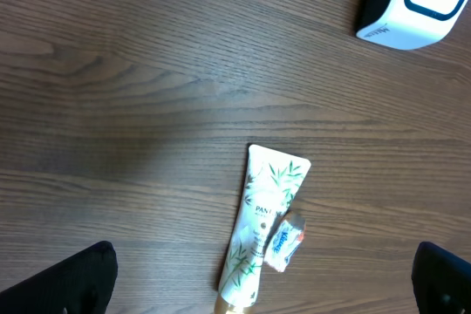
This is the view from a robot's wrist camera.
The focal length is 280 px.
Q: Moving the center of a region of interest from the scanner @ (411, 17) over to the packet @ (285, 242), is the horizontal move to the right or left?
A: left
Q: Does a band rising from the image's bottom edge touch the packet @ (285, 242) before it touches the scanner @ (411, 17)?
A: yes
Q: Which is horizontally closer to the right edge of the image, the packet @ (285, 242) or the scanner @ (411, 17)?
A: the scanner
